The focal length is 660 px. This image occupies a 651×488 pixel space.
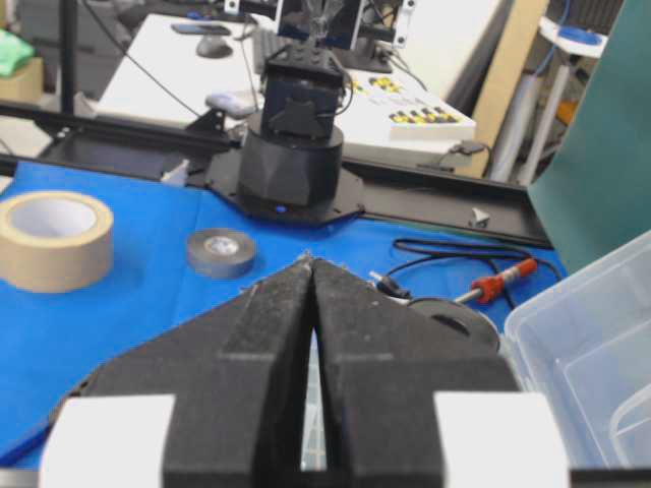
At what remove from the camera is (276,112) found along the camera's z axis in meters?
0.69

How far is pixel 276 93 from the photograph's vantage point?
2.218 ft

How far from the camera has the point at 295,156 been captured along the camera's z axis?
0.71 meters

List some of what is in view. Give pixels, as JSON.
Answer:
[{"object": "white desk", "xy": [184, 71]}, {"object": "leaning wooden board", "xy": [514, 71]}]
